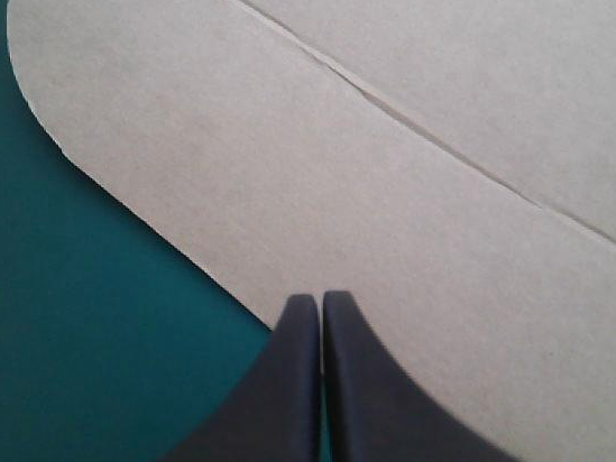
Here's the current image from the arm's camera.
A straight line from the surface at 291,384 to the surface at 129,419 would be 14.4 centimeters long.
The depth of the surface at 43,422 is 21.0 centimeters.
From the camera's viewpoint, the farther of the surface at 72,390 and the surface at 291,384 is the surface at 72,390.
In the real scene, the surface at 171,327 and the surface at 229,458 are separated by 15.3 centimeters, point to point.
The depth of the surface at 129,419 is 20.6 centimeters.
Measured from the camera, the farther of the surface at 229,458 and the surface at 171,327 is the surface at 171,327.
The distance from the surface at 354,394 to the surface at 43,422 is 17.2 centimeters.
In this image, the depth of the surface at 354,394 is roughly 8.0 centimeters.
